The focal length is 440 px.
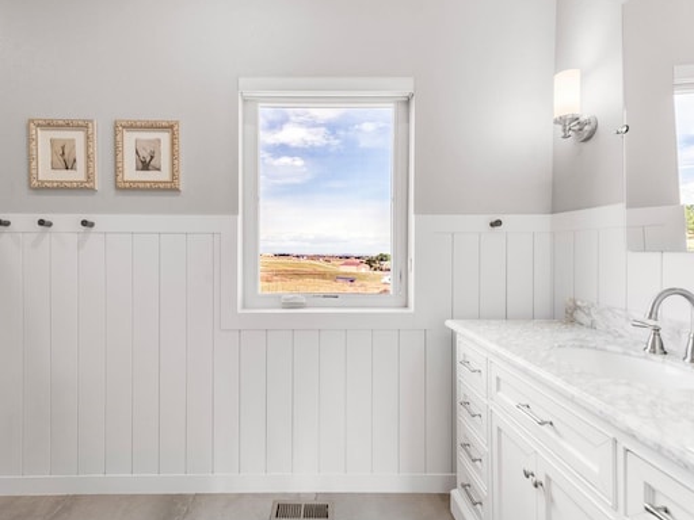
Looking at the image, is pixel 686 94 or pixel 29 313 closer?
pixel 686 94

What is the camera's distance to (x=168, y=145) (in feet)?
6.85

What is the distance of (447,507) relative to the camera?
2.06 metres

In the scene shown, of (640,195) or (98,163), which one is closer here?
(640,195)

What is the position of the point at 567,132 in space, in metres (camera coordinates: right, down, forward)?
(0.95, -0.56, 2.03)

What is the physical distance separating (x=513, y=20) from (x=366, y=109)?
31.3 inches

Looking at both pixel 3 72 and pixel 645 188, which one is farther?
pixel 3 72

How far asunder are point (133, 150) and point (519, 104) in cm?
187

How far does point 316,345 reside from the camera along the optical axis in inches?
84.8

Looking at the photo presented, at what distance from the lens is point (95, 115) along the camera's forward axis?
206cm

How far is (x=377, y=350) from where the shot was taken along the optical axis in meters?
2.18

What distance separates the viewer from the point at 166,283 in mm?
2092

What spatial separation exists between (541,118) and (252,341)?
5.82ft

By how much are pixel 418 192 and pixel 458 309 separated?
23.8 inches

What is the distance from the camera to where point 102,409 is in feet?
6.74

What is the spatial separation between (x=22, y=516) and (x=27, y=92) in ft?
6.38

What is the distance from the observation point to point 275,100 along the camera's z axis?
2.22 meters

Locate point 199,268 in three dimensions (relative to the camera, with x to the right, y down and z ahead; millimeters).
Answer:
(-715, 43, 2108)

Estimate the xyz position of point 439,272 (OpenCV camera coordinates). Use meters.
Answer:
(0.45, 0.06, 2.22)

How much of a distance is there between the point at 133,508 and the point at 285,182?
170 cm

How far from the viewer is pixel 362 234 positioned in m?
2.31
